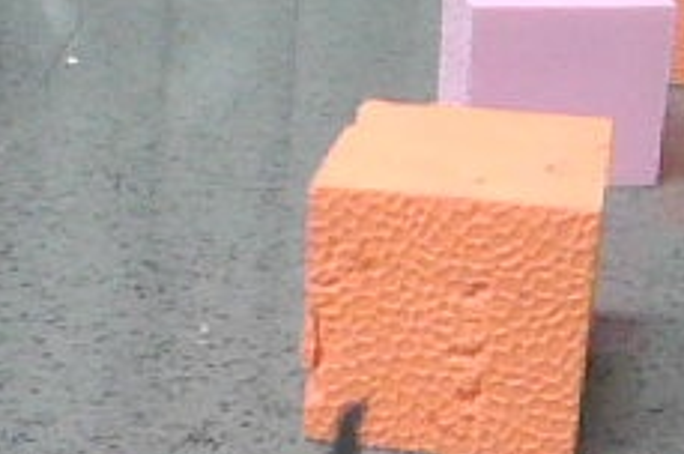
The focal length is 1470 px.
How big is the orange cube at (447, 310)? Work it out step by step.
Real size ≈ 8.0 cm
Edge pixels: (435, 453), (466, 108)
Size in pixels = sqrt((466 - 435)^2 + (453 - 108)^2) = 346 px
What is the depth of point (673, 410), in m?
0.336
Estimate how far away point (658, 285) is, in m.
0.399
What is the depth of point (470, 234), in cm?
29.6
